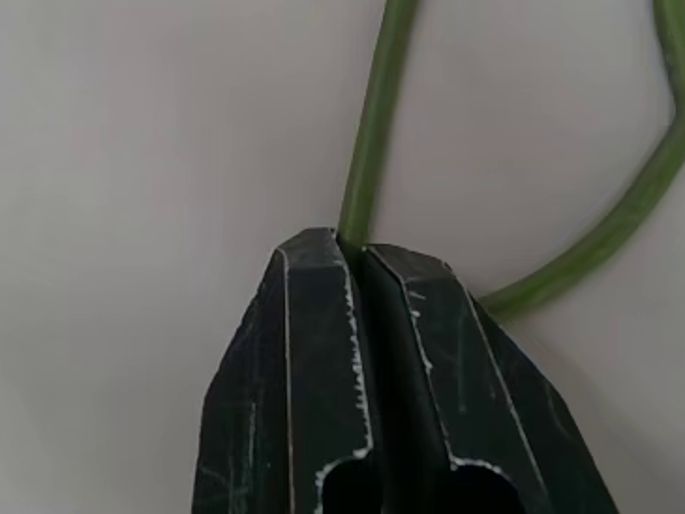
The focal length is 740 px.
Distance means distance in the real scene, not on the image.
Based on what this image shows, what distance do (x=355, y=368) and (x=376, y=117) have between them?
2.04 inches

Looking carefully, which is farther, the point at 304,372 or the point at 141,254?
the point at 141,254

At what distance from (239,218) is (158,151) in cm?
1.7

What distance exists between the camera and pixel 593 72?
0.358 feet

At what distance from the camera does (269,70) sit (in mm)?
110

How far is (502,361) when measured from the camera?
0.225 feet

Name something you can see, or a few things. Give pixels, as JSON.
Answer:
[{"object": "wire", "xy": [393, 29]}]

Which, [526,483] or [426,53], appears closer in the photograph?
[526,483]

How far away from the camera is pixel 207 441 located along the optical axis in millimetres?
64

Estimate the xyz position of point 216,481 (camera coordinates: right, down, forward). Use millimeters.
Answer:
(-10, 18, 61)

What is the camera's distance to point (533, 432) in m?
0.064

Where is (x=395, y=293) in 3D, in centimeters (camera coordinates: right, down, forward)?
(0.5, 0.4, 7.4)

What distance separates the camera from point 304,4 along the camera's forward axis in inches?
4.35

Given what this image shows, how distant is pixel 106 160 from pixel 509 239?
6.2 cm

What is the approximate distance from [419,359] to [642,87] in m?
0.066

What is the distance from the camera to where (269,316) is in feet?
0.237

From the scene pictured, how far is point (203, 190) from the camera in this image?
110 millimetres
